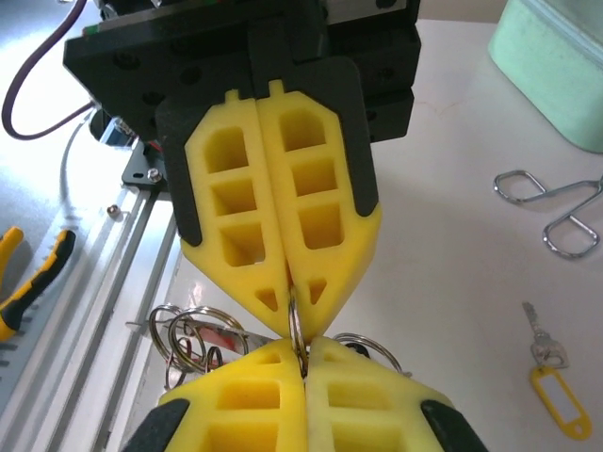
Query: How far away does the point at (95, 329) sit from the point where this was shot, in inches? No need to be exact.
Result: About 11 inches.
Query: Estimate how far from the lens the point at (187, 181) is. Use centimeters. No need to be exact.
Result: About 9 centimeters.
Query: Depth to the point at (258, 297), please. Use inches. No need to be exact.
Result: About 4 inches.
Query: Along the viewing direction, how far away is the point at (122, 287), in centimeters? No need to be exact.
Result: About 31 centimeters.
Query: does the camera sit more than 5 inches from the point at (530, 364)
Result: Yes.
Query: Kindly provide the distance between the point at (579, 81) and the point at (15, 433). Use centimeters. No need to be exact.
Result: About 57 centimeters.
